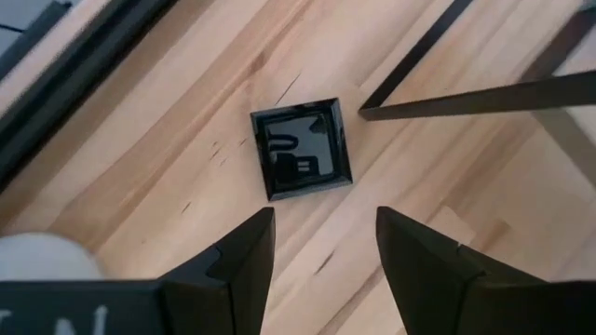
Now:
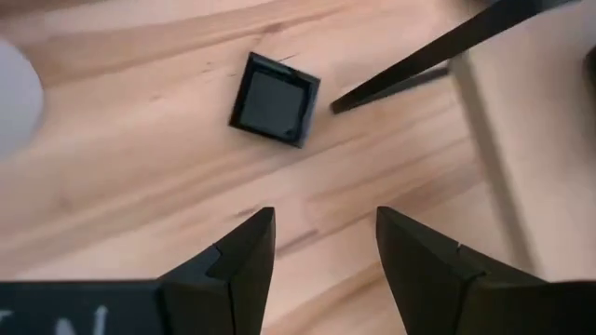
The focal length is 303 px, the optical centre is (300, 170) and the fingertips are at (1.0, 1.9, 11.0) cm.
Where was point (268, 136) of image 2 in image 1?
[310, 185]
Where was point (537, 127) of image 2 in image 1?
out of view
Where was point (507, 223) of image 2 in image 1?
out of view
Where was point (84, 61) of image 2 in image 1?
[108, 210]
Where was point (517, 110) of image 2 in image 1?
out of view
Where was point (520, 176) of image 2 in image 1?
out of view
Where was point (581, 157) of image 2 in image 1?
out of view
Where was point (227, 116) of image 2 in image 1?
[262, 188]
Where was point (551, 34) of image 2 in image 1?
out of view
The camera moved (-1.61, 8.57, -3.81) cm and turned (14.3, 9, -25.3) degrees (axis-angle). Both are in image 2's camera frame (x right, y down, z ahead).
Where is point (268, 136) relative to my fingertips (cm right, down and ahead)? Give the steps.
Same point in image 1: (310, 185)
Lens distortion: small
Corrected for the turn = (310, 185) rotated by (-14.3, -9, 25.3) degrees = (238, 254)
Shift in y = 254 - 136 = 118 px
Pixels from centre = 254 - 170 = 84 px
Depth = (focal length * move down - pixels from centre * move ahead) / shift = (303 * 8.57 - 84 * (-3.81)) / 118 = (2596.71 - (-320.04)) / 118 = 2916.75 / 118 = 24.7 cm
Right of the camera = (x - centre x) * depth / focal length = (268 - 300) * 24.7 / 303 = -2.6 cm
Down from the camera = (y - centre y) * depth / focal length = (136 - 170) * 24.7 / 303 = -2.8 cm
From the fingertips = (right, down, depth) - fingertips = (-2.6, -2.8, 24.7) - (1.0, 1.9, 11.0) = (-3.6, -4.7, 13.7) cm
Between the fingers? no
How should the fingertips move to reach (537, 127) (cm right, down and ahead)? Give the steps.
Same point in image 1: out of view, so can't triangulate
Depth ≈ 14.3 cm
Right of the camera ≈ 11.4 cm
Down from the camera ≈ -2.0 cm
From the fingertips = (right, down, depth) - fingertips = (11.4, -2.0, 14.3) - (1.0, 1.9, 11.0) = (10.4, -3.9, 3.3) cm
Between the fingers? no
